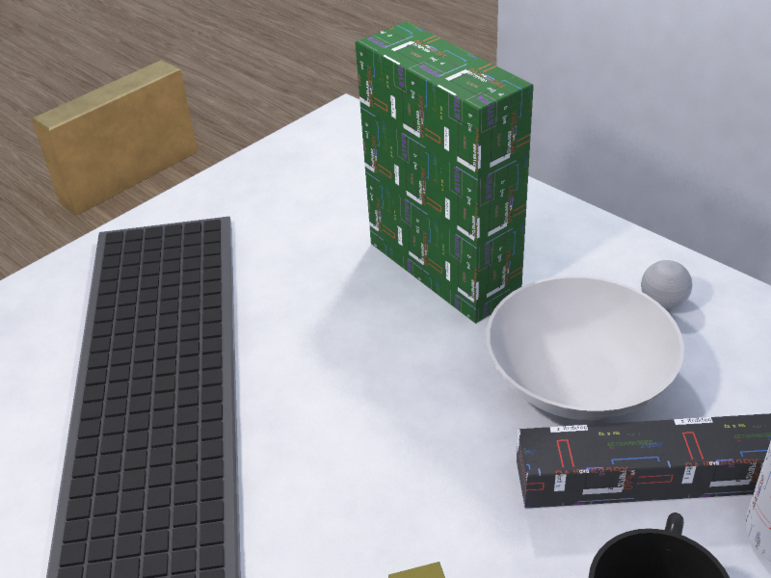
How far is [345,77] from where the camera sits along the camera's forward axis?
10.161 feet

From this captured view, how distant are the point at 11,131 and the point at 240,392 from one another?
2475 mm

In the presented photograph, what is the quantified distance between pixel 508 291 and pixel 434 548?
26.1 centimetres

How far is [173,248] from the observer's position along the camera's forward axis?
904 mm

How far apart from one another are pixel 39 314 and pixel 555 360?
0.467 metres

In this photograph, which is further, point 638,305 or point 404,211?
point 404,211

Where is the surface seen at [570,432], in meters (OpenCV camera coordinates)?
(0.133, 0.103, 0.678)

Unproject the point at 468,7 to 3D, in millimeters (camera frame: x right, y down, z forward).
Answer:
(305, -1031, 3453)

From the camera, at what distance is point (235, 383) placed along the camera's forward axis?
2.555ft

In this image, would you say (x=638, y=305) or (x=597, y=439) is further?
(x=638, y=305)

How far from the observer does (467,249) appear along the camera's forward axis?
2.558 feet

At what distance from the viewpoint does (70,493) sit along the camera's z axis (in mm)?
686

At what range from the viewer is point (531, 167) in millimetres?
1424

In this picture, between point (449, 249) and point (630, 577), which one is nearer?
point (630, 577)

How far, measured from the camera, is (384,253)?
904mm

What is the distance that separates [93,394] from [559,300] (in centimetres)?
39.1

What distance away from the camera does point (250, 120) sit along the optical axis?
291.8 cm
